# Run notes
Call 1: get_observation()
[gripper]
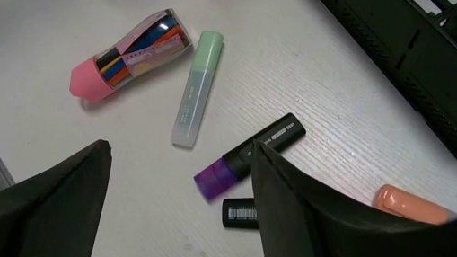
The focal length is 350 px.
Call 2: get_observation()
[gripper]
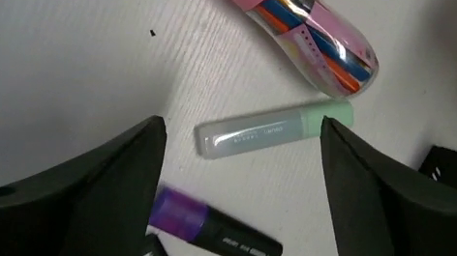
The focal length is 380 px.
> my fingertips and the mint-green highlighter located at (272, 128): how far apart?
I estimate 11.7cm.
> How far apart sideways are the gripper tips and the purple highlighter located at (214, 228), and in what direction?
Maybe 2.3cm to the left.
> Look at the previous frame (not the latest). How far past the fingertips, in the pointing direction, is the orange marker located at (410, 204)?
Close to 2.9cm.
